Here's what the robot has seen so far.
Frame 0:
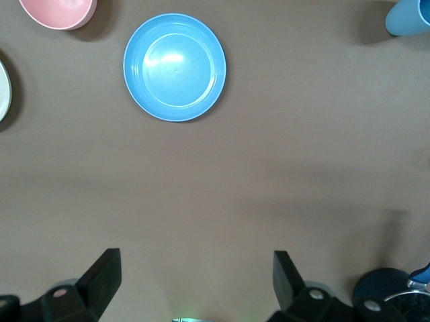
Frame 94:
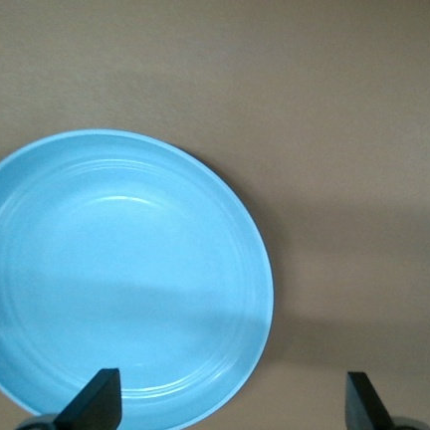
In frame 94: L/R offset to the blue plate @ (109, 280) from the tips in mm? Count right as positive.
-88
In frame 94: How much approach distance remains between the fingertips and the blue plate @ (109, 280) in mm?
93
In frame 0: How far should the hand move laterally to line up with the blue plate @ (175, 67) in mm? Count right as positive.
-67
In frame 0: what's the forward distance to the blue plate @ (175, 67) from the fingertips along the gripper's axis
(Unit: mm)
379
